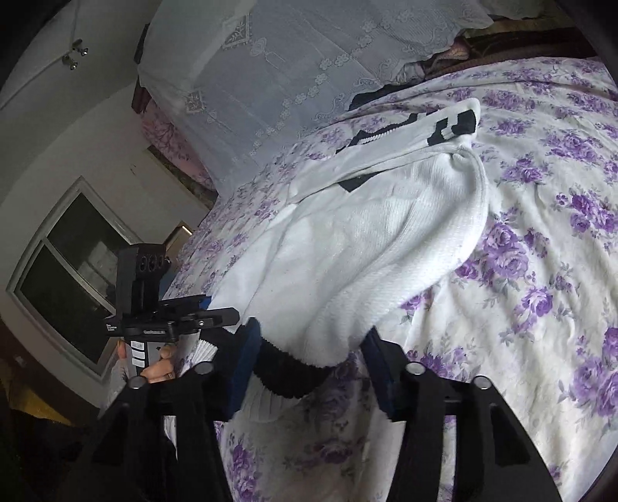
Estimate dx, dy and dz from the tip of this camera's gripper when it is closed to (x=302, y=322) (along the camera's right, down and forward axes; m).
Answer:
(-0.008, 0.009, 0.052)

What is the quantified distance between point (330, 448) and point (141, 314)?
233mm

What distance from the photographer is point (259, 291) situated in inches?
9.20

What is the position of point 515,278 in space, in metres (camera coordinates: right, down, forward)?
(0.115, 0.009, 0.097)

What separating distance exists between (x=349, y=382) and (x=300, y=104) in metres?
0.91

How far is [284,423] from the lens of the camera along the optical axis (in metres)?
0.13

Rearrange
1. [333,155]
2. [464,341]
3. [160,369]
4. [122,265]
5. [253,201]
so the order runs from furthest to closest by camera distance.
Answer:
[253,201] > [333,155] > [160,369] > [122,265] > [464,341]

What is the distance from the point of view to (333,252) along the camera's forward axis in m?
0.22

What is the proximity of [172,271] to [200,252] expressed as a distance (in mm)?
236

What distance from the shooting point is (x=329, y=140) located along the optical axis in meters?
0.57

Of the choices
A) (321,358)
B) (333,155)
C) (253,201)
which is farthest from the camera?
(253,201)

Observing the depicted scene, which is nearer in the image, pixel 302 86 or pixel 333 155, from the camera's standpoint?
pixel 333 155

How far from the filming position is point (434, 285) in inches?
5.46

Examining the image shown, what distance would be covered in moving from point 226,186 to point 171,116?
558 millimetres

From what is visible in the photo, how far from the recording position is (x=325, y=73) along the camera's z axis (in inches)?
24.12

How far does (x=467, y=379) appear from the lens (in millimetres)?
89

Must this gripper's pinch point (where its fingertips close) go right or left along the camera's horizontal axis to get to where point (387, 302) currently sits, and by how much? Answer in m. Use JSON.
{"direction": "right", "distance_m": 0.038}

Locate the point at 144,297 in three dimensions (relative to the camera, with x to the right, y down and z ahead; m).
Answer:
(-0.192, 0.040, 0.222)

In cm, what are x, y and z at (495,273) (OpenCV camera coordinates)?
(11.0, 0.6, 11.0)

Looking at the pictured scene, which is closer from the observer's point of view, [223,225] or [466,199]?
[466,199]

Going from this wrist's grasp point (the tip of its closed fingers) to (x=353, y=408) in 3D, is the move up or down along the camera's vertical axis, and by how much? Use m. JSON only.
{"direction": "down", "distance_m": 0.047}

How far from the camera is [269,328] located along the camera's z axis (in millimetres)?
192

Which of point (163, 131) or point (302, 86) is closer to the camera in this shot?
point (302, 86)

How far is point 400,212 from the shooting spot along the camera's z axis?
0.612 feet

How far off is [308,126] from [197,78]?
59.9 centimetres

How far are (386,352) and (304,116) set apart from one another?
0.92 m

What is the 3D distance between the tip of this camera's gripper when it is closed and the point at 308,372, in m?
0.04
